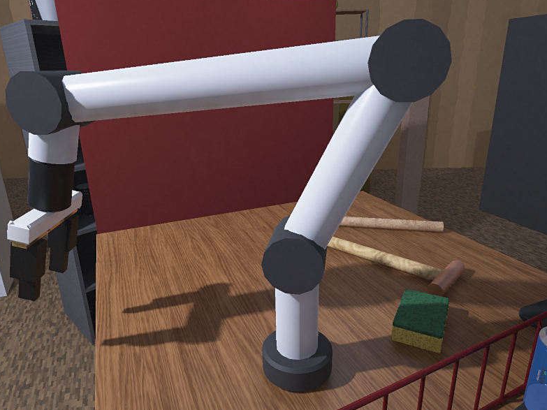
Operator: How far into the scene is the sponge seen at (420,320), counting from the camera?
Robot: Roughly 56.0 cm
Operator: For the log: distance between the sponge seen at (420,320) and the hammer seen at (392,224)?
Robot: Roughly 40.0 cm
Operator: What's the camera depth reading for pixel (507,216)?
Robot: Roughly 69.2 cm
